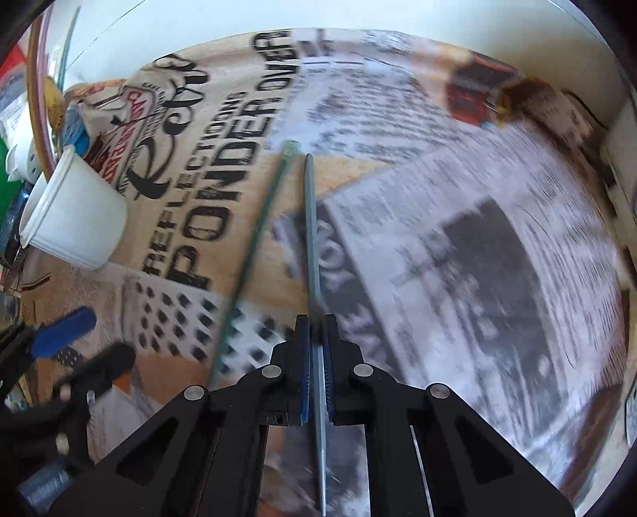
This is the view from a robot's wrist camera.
<question>How far from the camera would you say the spot at pixel 231,185 is? Give it in millimeters. Number only.</question>
<answer>165</answer>
<question>Depth estimate for the spot at pixel 412,98, please. Give it in millimeters. Number only.</question>
<answer>175</answer>
<question>Quick one: depth of the spot at pixel 267,142? Give it in millimeters. Number only.</question>
<answer>175</answer>
<question>Which sits further from the lens, the spot at pixel 340,247 or the spot at pixel 306,339?</question>
<answer>spot at pixel 340,247</answer>
<question>depth check: the spot at pixel 176,150 beyond the spot at pixel 149,310? Reply YES or NO.</question>
<answer>YES.</answer>
<question>What is the distance between the spot at pixel 176,150 and the spot at pixel 267,142, measured point to point? Give it in millimeters. Number only.</question>
<answer>99</answer>
<question>Estimate the true distance between the spot at pixel 412,98 and the spot at pixel 306,339. Give it in millimeters. Number only.</question>
<answer>220</answer>
